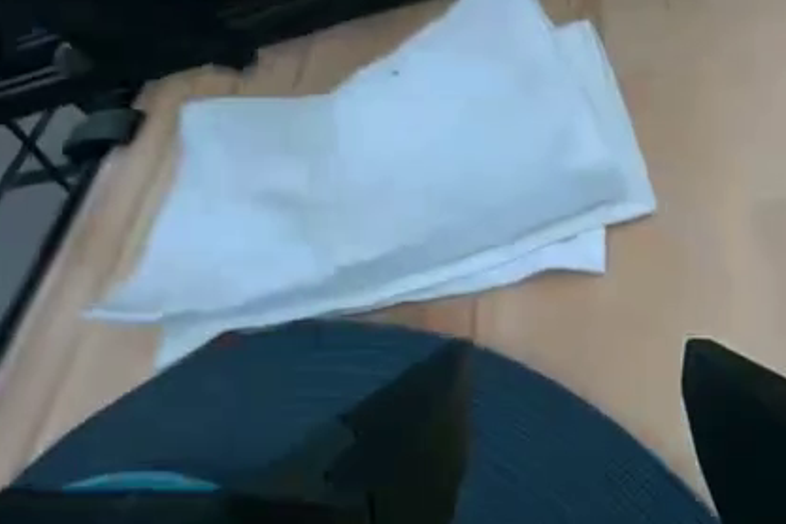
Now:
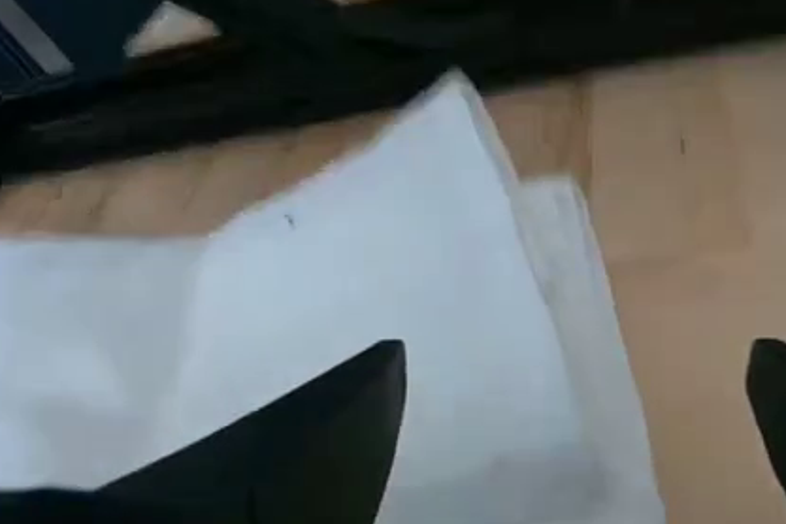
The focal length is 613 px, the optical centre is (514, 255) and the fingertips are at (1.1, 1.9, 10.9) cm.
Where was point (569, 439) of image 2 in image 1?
[600, 159]
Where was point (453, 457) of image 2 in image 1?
[525, 183]
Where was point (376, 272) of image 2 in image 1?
[464, 95]
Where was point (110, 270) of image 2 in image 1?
[276, 118]
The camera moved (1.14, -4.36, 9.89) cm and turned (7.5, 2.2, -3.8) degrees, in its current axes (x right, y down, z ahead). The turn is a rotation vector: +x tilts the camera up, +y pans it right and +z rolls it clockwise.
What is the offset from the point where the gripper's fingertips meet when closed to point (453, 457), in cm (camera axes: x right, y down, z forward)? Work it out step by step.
Same point in image 1: (525, 183)
Lens distortion: small
With the camera's turn undone = (525, 183) rotated by (-7.5, -2.2, 3.8) degrees = (504, 264)
Disparity in y = 264 − 457 = -193 px
Pixels from centre = 264 − 255 = 9 px
Depth = (focal length × move down − pixels from centre × move ahead) ÷ disparity = (613 × (-4.36) − 9 × 9.89) ÷ (-193) = (-2672.68 − 89.01) ÷ (-193) = -2761.69 ÷ (-193) = 14.3 cm
Right of the camera = (x − centre x) × depth ÷ focal length = (453 − 514) × 14.3 ÷ 613 = -1.4 cm
Down from the camera = (y − centre y) × depth ÷ focal length = (457 − 255) × 14.3 ÷ 613 = 4.7 cm
Offset = (right, down, depth) − fingertips = (-1.4, 4.7, 14.3) − (1.1, 1.9, 10.9) = (-2.5, 2.8, 3.4) cm
Between the fingers? no
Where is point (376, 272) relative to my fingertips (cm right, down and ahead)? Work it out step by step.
Same point in image 1: (464, 95)
Lens distortion: small
With the camera's turn undone = (464, 95) rotated by (-7.5, -2.2, 3.8) degrees = (450, 174)
Disparity in y = 174 − 272 = -98 px
Pixels from centre = 174 − 255 = -81 px
Depth = (focal length × move down − pixels from centre × move ahead) ÷ disparity = (613 × (-4.36) − (-81) × 9.89) ÷ (-98) = (-2672.68 − (-801.09)) ÷ (-98) = -1871.59 ÷ (-98) = 19.1 cm
Right of the camera = (x − centre x) × depth ÷ focal length = (376 − 514) × 19.1 ÷ 613 = -4.3 cm
Down from the camera = (y − centre y) × depth ÷ focal length = (272 − 255) × 19.1 ÷ 613 = 0.5 cm
Offset = (right, down, depth) − fingertips = (-4.3, 0.5, 19.1) − (1.1, 1.9, 10.9) = (-5.4, -1.4, 8.2) cm
Between the fingers? no
